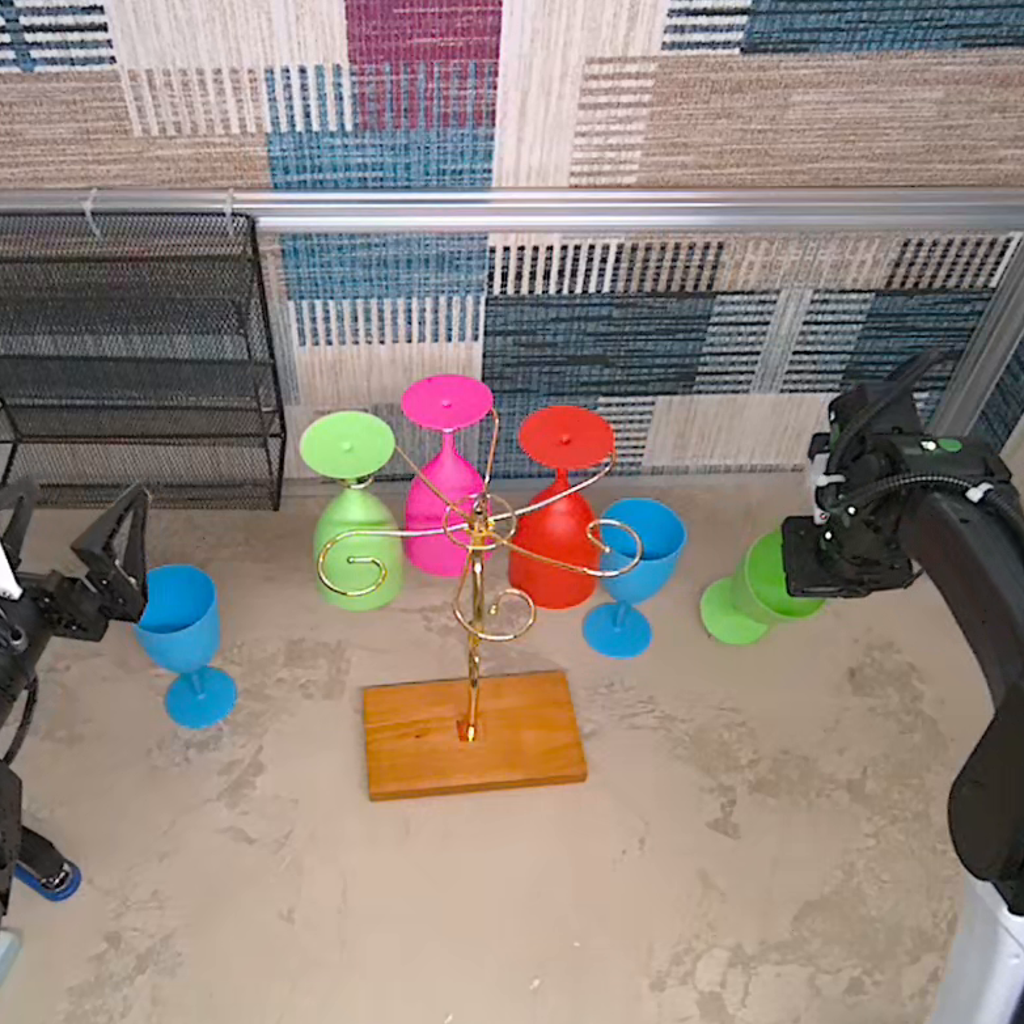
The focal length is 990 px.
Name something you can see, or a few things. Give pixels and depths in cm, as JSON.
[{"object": "gold wire glass rack", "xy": [483, 617], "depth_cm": 79.4}, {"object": "black mesh shelf", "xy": [70, 348], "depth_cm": 110.5}, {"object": "red wine glass", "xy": [554, 544], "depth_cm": 84.0}, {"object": "wooden rack base", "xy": [453, 733], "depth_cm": 98.9}, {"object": "pink wine glass", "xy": [448, 513], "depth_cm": 76.8}, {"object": "blue stapler", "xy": [42, 866], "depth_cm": 87.5}]
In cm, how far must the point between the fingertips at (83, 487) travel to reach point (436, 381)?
31.0
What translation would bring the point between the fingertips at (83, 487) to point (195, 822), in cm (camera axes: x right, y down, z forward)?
1.7, 29.7, 27.6
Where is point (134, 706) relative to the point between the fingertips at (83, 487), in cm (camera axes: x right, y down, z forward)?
-6.5, 19.4, 35.5
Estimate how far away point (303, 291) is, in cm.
106.1
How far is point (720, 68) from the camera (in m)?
0.880
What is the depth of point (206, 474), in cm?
123.7
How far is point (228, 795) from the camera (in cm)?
97.2
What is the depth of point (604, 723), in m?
1.017
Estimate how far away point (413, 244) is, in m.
1.016
